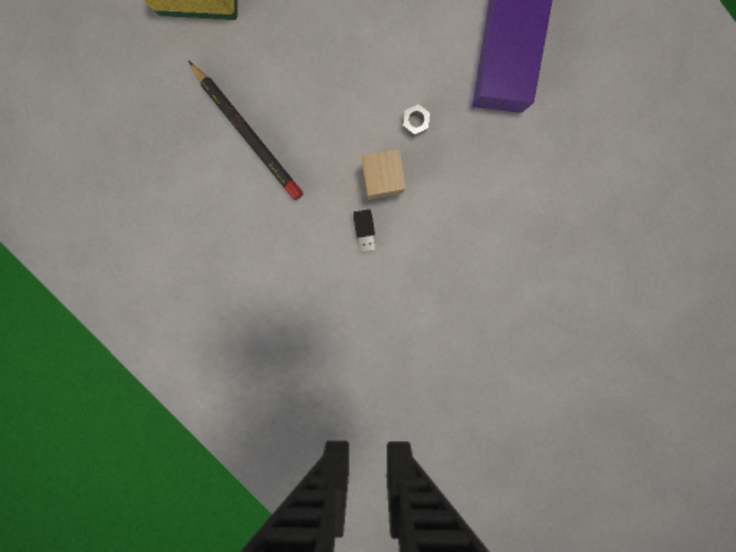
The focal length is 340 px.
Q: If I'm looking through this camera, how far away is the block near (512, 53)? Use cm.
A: 24.5 cm
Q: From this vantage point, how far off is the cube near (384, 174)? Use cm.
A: 25.0 cm
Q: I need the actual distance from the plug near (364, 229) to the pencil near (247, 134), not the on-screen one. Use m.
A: 0.118 m
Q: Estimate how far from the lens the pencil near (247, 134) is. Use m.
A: 0.267 m
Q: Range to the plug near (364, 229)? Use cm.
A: 27.4 cm
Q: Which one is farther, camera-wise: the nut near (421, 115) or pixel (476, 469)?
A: Pixel (476, 469)
